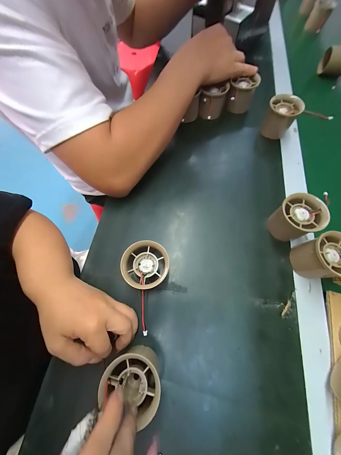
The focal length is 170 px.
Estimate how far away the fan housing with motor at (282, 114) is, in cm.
32.1
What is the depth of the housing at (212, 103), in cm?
34.2
